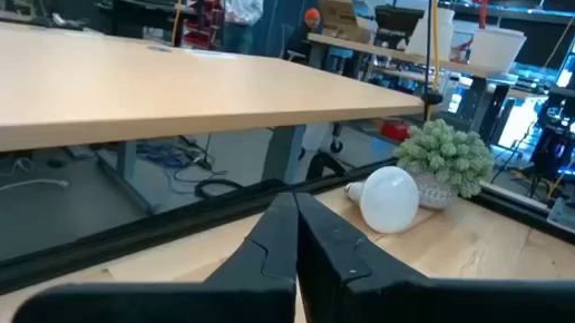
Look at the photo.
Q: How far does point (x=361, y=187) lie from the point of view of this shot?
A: 2.0 feet.
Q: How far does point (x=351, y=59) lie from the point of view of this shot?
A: 11.0 feet.
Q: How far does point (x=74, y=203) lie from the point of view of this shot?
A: 5.5 feet.
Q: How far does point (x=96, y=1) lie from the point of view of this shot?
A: 7.7 feet.
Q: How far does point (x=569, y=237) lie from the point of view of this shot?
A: 2.1 feet.
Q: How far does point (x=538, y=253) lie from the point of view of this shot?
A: 1.9 feet.
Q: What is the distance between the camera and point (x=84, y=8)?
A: 7.6 feet.
